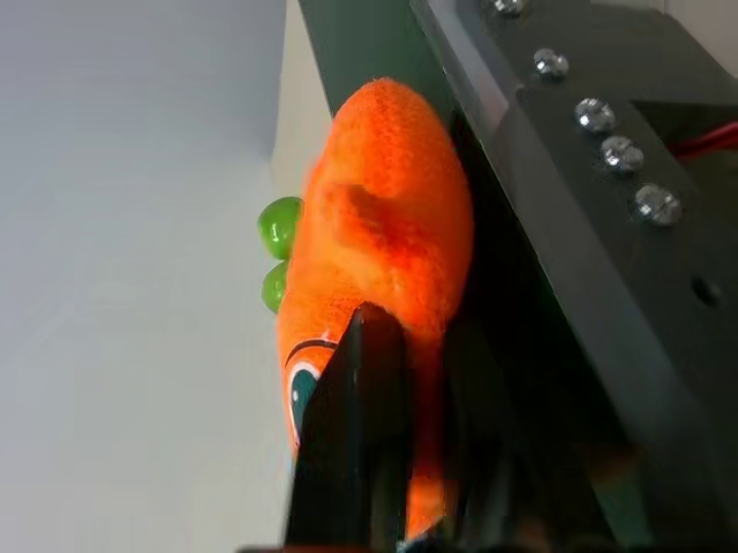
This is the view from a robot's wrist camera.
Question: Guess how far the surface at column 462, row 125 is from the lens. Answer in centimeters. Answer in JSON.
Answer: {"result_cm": 11.9}

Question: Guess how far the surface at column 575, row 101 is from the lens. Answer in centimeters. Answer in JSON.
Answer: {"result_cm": 10.1}

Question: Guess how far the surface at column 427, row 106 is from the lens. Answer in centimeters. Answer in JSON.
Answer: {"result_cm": 10.6}

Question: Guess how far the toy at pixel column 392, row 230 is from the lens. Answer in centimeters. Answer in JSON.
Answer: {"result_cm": 8.1}

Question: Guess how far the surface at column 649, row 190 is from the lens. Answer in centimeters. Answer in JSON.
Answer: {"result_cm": 8.8}

